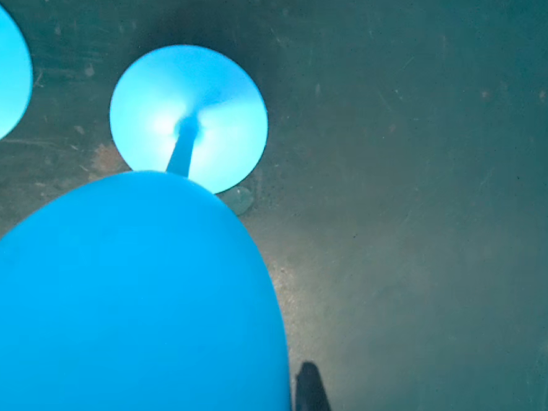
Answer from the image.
Estimate the camera's range to point <500, 23>. (Unit: centimeters)
Answer: 22.4
What's the distance from my viewpoint to point <13, 78>, in centimeters?
Answer: 19.2
Estimate depth: point <73, 185>. (Unit: centimeters)
Answer: 21.5
